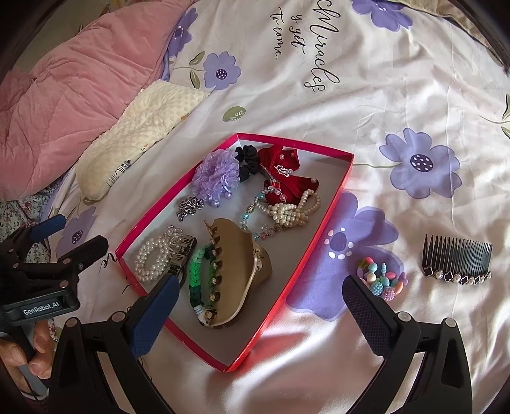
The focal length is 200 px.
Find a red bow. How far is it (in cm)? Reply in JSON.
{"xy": [279, 161], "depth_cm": 27.2}
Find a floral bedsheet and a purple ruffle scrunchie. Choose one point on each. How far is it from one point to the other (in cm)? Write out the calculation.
Floral bedsheet: pixel (385, 82), depth ~ 26.6 cm
Purple ruffle scrunchie: pixel (216, 175), depth ~ 23.3 cm
Difference in the image plane ~ 38.3 cm
Depth difference = 26.6 - 23.3 = 3.3 cm
Total distance = sqrt(difference in the image plane**2 + depth difference**2) = sqrt(38.3**2 + 3.3**2) = 38.4 cm
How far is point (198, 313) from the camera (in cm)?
15.5
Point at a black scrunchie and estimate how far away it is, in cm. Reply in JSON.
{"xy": [247, 154], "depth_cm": 27.9}
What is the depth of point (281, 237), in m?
0.208
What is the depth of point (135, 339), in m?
0.056
